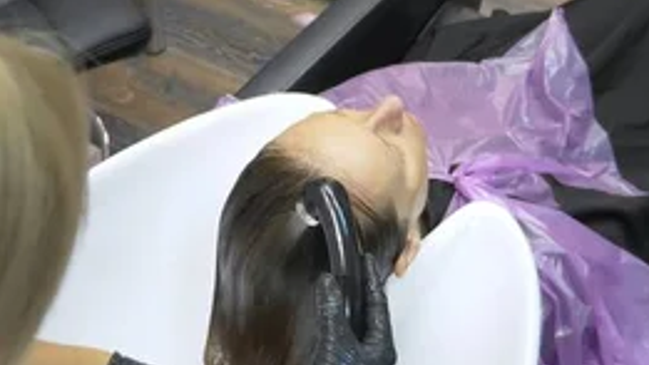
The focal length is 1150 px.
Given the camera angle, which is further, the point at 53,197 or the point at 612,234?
the point at 612,234

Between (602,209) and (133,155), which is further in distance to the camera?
(602,209)

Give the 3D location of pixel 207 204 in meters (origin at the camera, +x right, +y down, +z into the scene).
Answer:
(-0.12, 0.02, 1.19)

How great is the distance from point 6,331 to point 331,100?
0.93 meters

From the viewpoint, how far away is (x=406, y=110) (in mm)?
1340

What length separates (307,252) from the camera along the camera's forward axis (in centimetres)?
107

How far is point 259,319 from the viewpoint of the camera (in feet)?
3.54

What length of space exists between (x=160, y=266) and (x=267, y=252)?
16 cm

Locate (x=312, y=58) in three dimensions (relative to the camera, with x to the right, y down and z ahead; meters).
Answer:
(-0.02, -0.15, 1.42)

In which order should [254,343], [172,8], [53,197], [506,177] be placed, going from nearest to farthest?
1. [53,197]
2. [254,343]
3. [506,177]
4. [172,8]

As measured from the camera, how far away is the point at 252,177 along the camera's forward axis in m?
1.12

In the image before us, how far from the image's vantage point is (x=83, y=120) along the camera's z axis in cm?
53

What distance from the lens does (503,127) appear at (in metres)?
1.47

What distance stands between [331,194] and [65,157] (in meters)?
0.55

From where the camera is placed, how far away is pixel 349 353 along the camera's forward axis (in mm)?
989

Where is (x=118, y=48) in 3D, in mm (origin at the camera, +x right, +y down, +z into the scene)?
(-294, -191, 1632)

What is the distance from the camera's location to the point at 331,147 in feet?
3.73

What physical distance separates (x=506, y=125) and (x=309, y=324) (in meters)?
0.51

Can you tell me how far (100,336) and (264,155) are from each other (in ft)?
0.81

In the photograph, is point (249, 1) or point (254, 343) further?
point (249, 1)

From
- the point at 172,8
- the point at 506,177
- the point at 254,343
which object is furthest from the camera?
the point at 172,8

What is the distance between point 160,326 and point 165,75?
105 cm

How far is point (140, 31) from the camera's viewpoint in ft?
5.41
